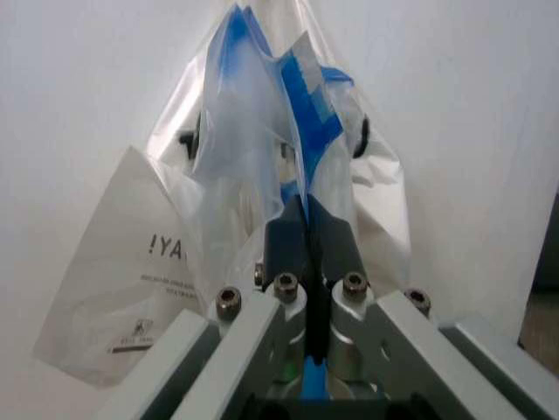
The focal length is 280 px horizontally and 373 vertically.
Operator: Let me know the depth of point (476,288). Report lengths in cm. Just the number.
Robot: 49.5
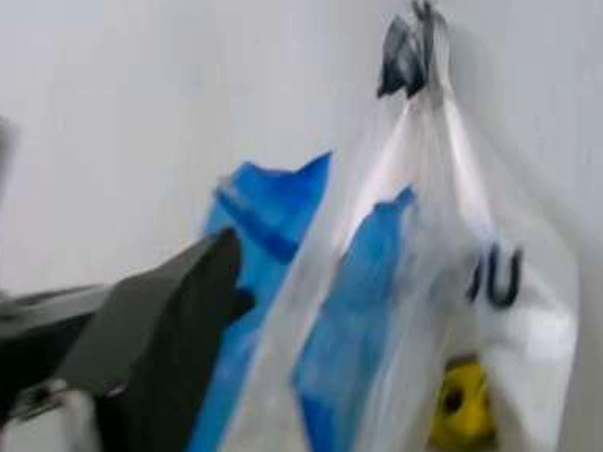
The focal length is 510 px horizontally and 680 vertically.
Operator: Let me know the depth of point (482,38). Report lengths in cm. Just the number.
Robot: 41.3
